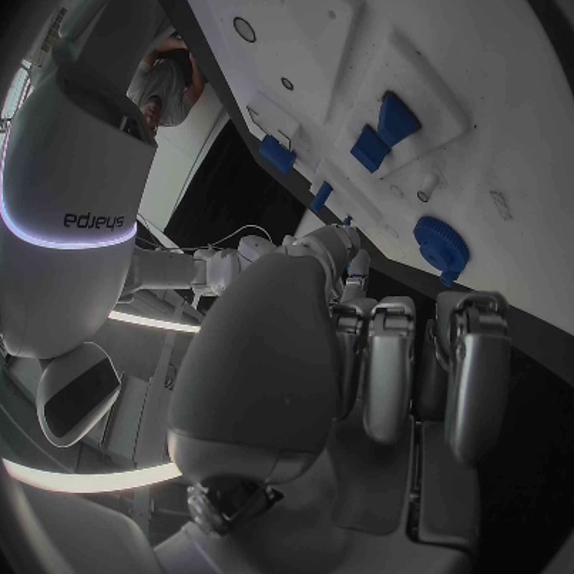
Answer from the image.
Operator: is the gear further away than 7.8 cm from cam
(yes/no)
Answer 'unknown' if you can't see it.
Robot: yes
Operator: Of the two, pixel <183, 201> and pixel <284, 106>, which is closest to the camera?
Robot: pixel <284, 106>
